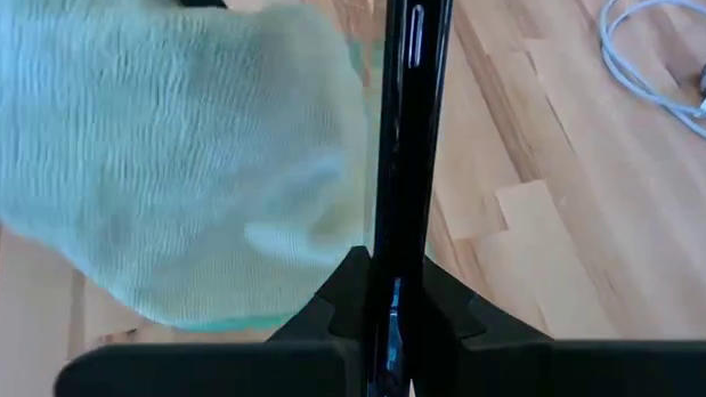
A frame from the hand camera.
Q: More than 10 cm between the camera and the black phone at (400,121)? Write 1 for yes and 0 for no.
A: 0
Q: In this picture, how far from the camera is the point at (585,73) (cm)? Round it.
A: 33 cm
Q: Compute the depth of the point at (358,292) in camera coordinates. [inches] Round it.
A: 3 in
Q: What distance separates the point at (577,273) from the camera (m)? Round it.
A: 0.25 m
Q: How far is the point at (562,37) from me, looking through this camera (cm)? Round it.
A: 34 cm
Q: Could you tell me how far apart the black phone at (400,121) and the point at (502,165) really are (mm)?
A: 234 mm
